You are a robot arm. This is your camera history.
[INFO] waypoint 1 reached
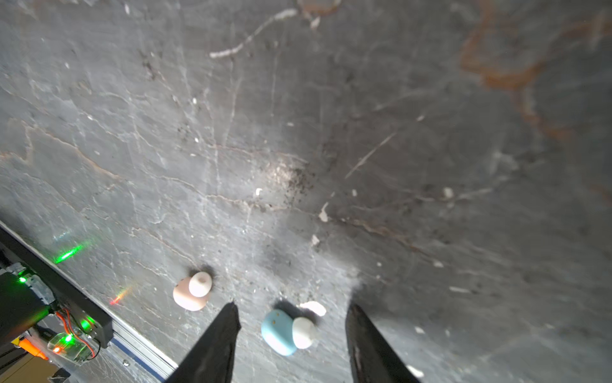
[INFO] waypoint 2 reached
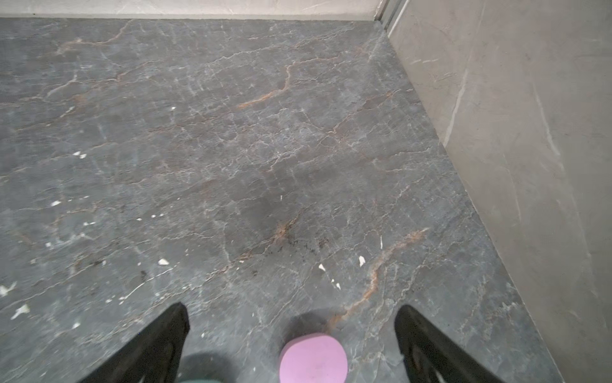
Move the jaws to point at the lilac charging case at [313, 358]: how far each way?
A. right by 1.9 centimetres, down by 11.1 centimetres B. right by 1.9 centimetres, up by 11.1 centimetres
A
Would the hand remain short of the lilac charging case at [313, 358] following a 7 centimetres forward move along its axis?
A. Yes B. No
B
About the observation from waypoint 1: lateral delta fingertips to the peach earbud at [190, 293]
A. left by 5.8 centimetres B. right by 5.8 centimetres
A
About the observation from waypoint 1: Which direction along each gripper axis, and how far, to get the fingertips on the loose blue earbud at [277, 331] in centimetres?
left by 0.6 centimetres, down by 1.8 centimetres, forward by 0.4 centimetres
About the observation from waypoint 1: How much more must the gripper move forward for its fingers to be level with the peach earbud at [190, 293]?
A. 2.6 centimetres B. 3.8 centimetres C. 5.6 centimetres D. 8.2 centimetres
A
